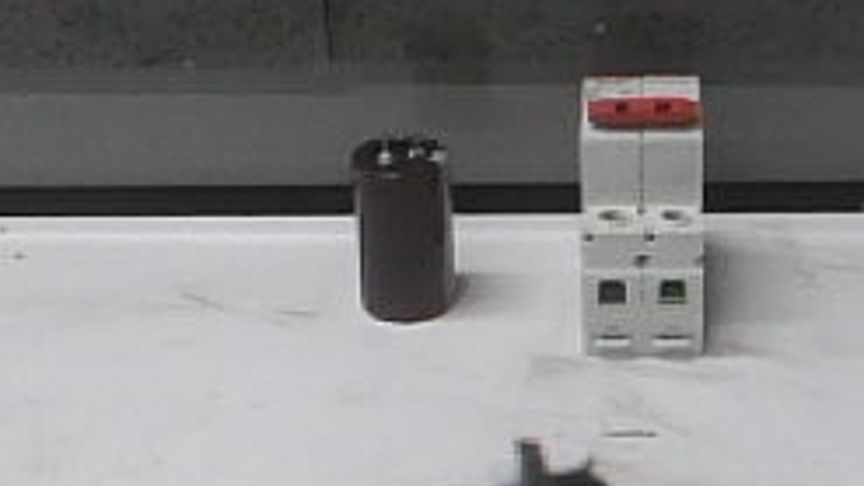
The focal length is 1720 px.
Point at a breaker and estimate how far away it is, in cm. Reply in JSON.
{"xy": [638, 124], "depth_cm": 49.3}
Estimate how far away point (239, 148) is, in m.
0.61
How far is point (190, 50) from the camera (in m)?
0.58
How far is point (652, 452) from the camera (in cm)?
46.3
